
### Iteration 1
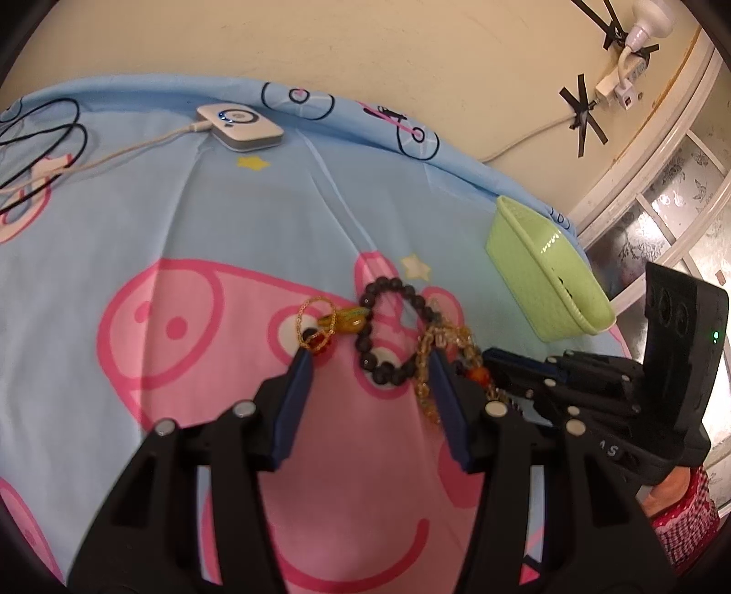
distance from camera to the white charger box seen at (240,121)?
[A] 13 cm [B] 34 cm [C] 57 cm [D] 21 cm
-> [D] 21 cm

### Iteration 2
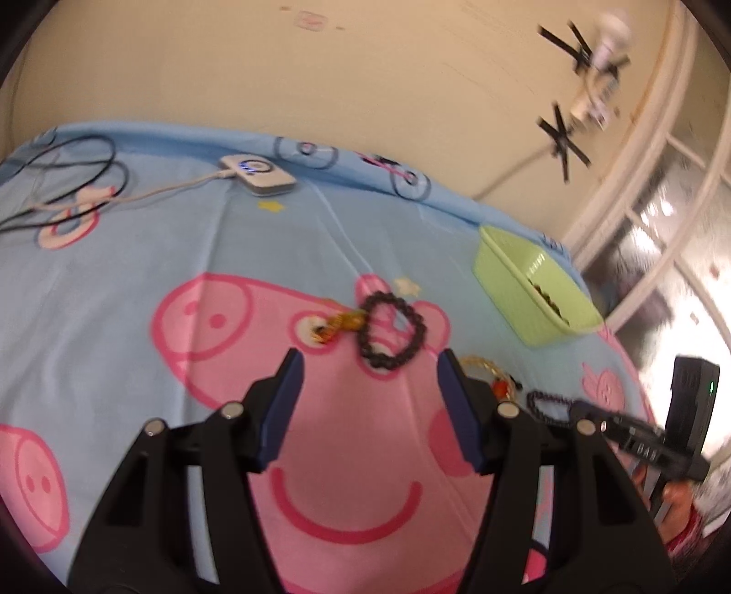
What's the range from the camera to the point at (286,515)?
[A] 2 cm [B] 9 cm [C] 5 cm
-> [B] 9 cm
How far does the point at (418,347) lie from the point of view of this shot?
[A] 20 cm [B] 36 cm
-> [A] 20 cm

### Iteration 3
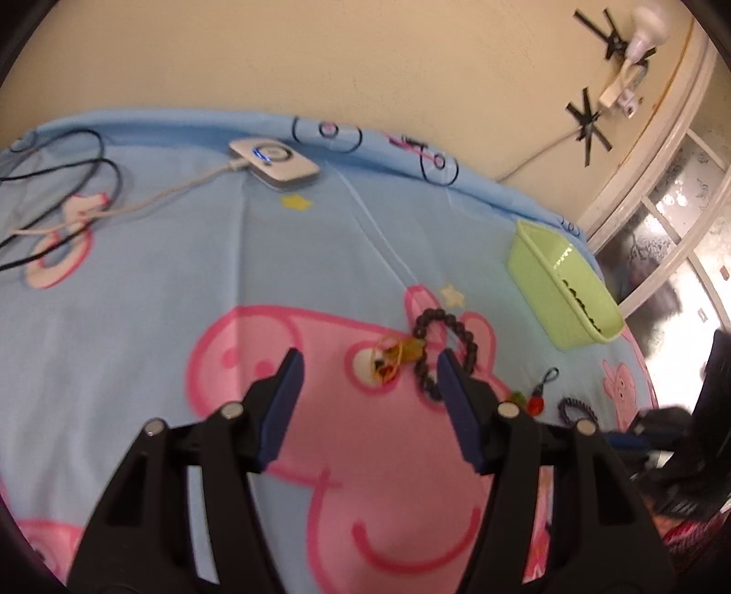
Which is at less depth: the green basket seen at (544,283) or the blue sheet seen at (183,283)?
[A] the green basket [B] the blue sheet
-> [B] the blue sheet

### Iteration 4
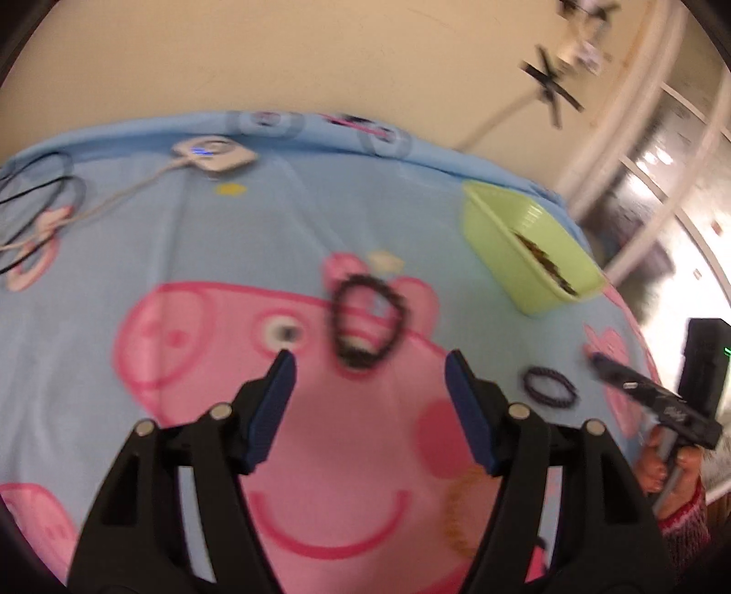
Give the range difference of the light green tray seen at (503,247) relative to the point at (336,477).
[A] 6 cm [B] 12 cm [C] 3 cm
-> [B] 12 cm
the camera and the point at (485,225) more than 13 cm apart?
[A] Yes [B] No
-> [A] Yes
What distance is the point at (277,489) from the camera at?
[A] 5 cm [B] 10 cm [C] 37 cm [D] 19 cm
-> [B] 10 cm
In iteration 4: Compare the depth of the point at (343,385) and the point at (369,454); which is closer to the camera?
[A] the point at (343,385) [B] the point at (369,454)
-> [B] the point at (369,454)
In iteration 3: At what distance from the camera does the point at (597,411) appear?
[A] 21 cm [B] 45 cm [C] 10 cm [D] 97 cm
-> [A] 21 cm
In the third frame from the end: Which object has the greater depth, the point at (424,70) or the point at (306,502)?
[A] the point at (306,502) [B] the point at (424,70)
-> [B] the point at (424,70)
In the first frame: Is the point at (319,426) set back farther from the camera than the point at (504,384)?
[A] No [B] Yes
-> [A] No
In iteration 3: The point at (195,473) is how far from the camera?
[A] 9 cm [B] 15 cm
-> [A] 9 cm
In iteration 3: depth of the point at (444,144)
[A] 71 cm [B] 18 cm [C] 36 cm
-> [C] 36 cm
